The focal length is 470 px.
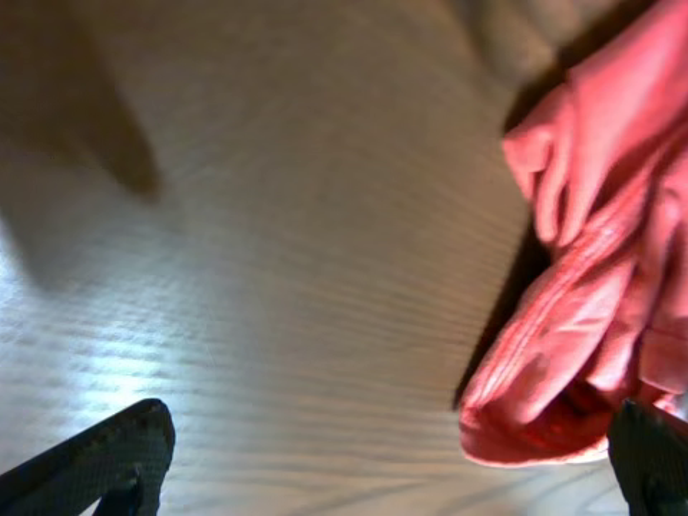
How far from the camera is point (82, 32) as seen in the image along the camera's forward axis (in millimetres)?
104

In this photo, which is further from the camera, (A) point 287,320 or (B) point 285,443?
(B) point 285,443

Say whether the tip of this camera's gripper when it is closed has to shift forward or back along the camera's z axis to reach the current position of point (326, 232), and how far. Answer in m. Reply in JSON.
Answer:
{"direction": "forward", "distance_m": 0.055}

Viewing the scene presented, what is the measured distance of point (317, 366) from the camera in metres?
0.174

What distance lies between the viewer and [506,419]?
0.682 ft

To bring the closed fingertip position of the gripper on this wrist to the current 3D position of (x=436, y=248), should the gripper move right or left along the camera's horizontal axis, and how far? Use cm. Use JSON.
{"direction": "right", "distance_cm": 2.6}

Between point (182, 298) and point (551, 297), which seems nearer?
point (182, 298)

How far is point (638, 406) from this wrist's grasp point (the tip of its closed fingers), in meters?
0.048

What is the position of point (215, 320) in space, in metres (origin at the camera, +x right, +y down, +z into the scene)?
(-0.039, 0.019, 0.148)

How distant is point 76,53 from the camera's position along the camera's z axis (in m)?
0.106

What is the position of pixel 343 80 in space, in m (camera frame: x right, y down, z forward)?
(0.000, -0.049, 0.130)

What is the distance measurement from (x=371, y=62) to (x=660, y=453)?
0.115 m

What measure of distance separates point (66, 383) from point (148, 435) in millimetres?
63

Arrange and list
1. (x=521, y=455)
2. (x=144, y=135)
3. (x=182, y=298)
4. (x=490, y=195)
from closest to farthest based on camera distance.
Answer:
(x=144, y=135), (x=182, y=298), (x=490, y=195), (x=521, y=455)

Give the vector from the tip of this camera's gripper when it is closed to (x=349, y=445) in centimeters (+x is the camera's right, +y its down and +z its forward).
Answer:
(-0.7, 4.7, 10.7)

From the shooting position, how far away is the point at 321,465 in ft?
0.657

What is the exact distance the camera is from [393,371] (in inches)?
7.60

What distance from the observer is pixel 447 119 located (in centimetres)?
14.9

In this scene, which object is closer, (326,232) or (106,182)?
(106,182)

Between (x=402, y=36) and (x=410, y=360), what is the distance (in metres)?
0.124

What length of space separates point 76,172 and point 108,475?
71 mm

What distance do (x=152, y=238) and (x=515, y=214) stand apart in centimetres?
13.1

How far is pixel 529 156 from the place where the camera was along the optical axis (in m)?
0.160

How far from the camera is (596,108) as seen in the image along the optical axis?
0.147m

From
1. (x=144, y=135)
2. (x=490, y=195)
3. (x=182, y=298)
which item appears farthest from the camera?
(x=490, y=195)

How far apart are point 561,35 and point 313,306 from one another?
12.6cm

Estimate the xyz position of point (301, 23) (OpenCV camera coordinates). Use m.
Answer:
(-0.010, -0.060, 0.120)
